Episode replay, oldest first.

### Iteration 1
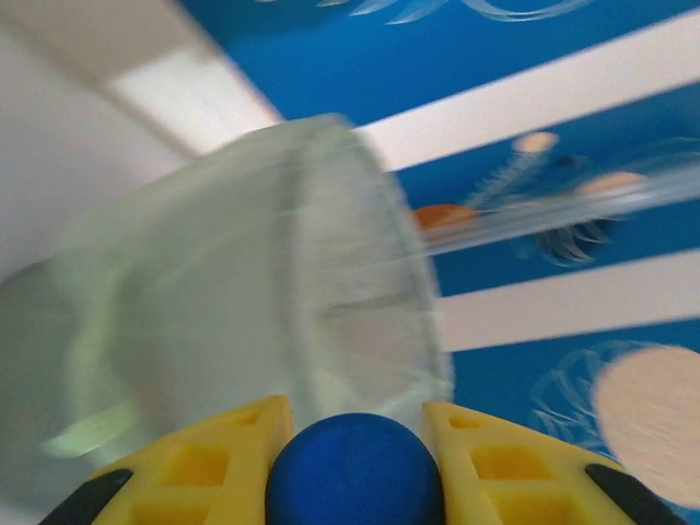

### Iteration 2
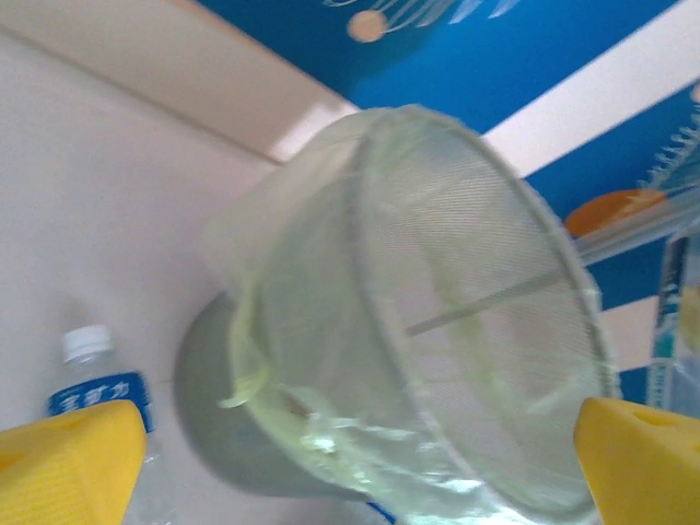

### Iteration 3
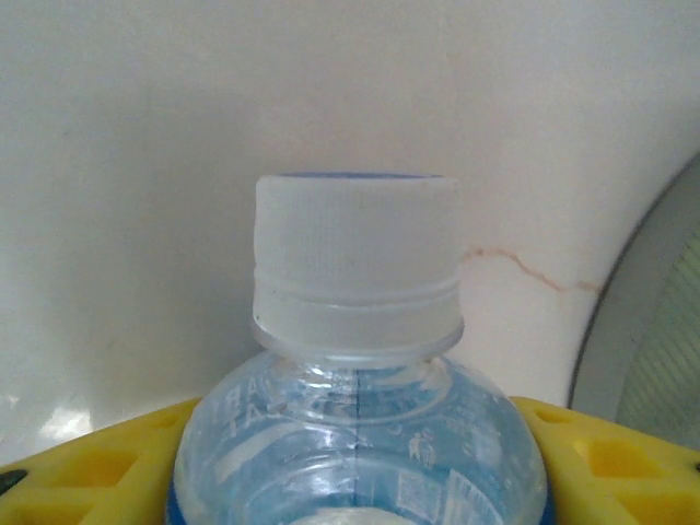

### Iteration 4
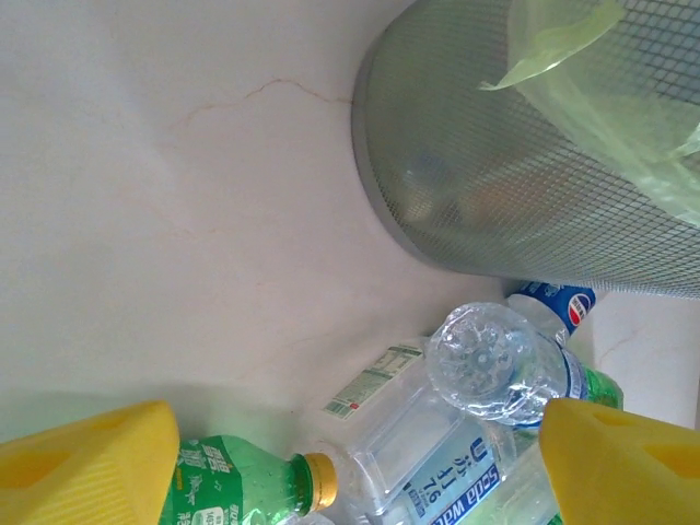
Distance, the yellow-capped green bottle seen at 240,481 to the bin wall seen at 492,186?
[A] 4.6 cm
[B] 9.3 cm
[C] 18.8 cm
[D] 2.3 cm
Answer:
C
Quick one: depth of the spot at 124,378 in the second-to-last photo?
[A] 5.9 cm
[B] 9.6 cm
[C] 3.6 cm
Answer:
B
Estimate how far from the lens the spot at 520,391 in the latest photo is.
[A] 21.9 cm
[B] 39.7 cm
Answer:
A
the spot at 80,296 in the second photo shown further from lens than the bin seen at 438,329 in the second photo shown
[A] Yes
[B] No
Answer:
B
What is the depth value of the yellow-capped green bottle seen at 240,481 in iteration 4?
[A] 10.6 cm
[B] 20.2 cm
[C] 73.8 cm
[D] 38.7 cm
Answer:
B
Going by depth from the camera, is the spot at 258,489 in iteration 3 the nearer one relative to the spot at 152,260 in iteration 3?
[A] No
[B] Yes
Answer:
B
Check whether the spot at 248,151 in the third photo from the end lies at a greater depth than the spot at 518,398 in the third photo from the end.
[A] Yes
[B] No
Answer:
A
